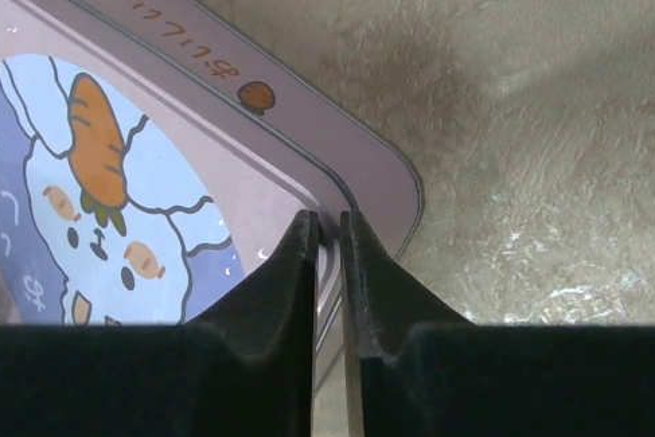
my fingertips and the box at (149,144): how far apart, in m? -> About 0.063 m.
